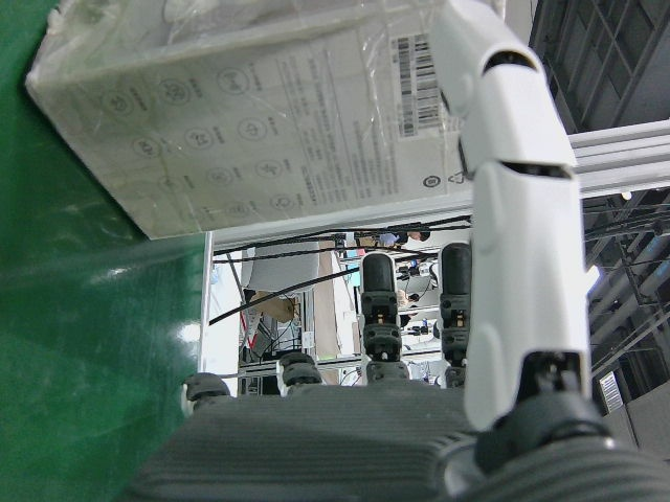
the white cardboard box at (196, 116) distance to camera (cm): 17
